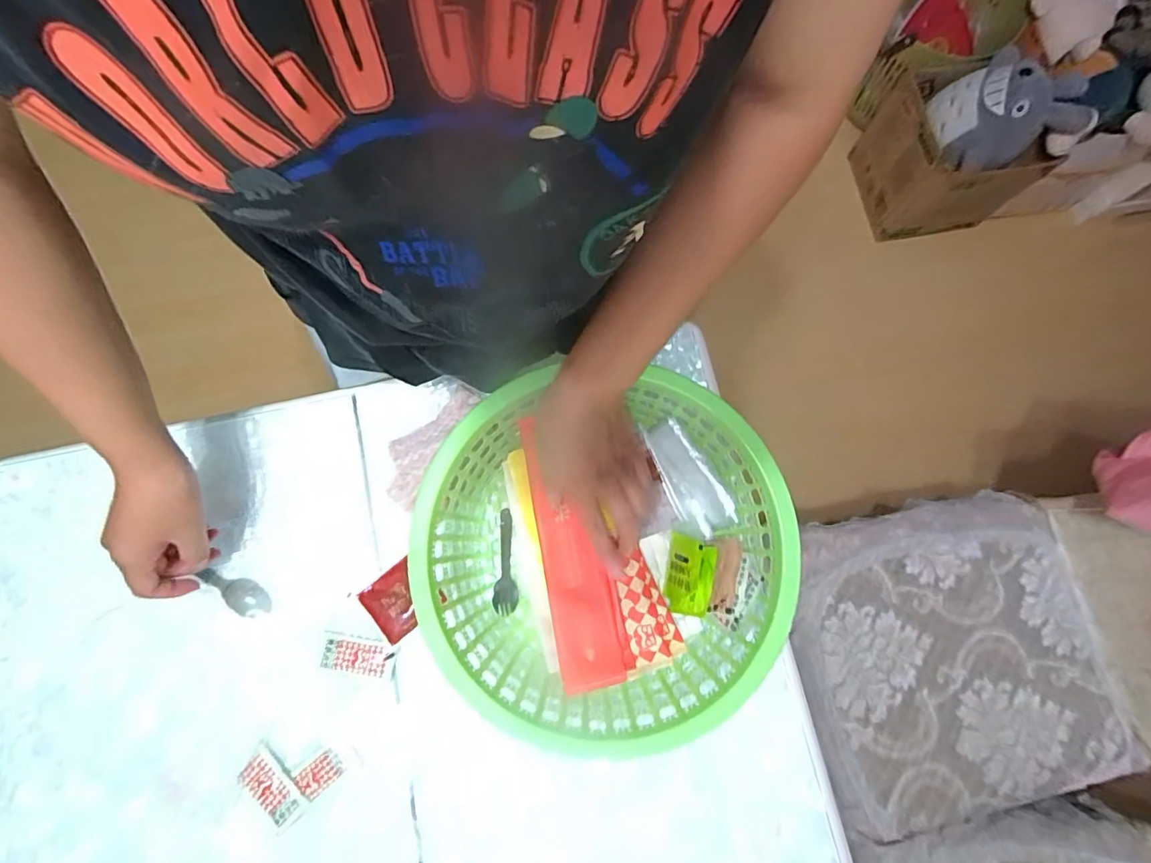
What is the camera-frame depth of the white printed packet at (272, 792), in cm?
48.4
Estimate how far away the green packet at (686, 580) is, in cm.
49.6
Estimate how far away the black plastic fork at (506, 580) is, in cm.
52.7
